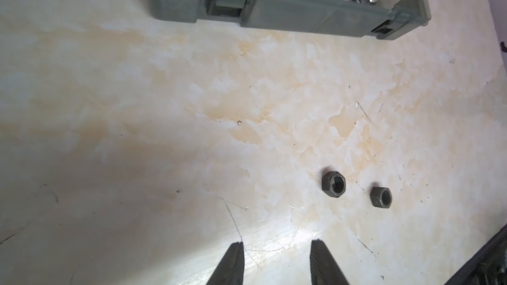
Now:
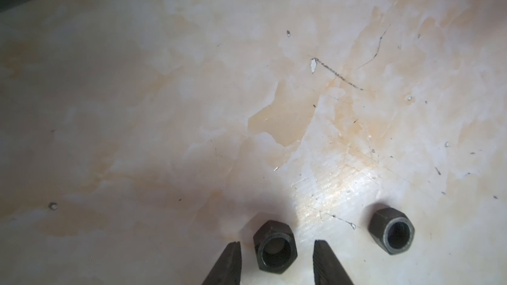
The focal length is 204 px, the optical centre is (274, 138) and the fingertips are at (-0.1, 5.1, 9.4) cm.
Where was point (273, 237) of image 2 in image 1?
[338, 176]
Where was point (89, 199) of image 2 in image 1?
[256, 126]
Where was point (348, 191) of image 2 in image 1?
[363, 171]
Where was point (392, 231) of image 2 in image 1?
[383, 194]
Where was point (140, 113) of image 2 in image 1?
[287, 94]
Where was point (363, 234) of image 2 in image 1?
[367, 198]
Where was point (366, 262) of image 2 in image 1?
[368, 214]
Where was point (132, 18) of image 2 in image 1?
[293, 53]
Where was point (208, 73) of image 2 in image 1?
[317, 90]
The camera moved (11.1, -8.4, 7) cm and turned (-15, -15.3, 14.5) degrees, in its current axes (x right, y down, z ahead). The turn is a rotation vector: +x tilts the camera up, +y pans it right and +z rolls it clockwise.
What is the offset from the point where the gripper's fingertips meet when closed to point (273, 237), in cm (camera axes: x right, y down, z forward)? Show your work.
In image 1: (338, 176)
Lens distortion: small
With the camera's turn undone = (338, 176) rotated by (15, 15.3, -14.5) degrees = (406, 97)
Shift in y = 97 - 237 = -140 px
Pixels from centre = 97 - 138 = -41 px
Depth = (focal length * move down - pixels from centre * move ahead) / shift = (204 * (-8.4) - (-41) * 7) / (-140) = (-1713.6 - (-287)) / (-140) = -1426.6 / (-140) = 10.2 cm
Right of the camera ~ 0.0 cm
Down from the camera ~ 4.6 cm
Offset = (right, down, depth) - fingertips = (0.0, 4.6, 10.2) - (-0.1, 5.1, 9.4) = (0.1, -0.5, 0.8) cm
Between the fingers? maybe
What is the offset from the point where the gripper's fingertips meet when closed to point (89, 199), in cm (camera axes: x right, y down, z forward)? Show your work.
In image 1: (256, 126)
Lens distortion: small
With the camera's turn undone = (256, 126) rotated by (15, 15.3, -14.5) degrees = (301, 68)
Shift in x = 301 - 89 = 212 px
Pixels from centre = 301 - 274 = 27 px
Depth = (focal length * move right - pixels from centre * move ahead) / shift = (204 * 11.1 - 27 * 7) / 212 = (2264.4 - 189) / 212 = 2075.4 / 212 = 9.8 cm
Right of the camera ~ -8.9 cm
Down from the camera ~ 2.7 cm
Offset = (right, down, depth) - fingertips = (-8.9, 2.7, 9.8) - (-0.1, 5.1, 9.4) = (-8.8, -2.4, 0.4) cm
Between the fingers? no
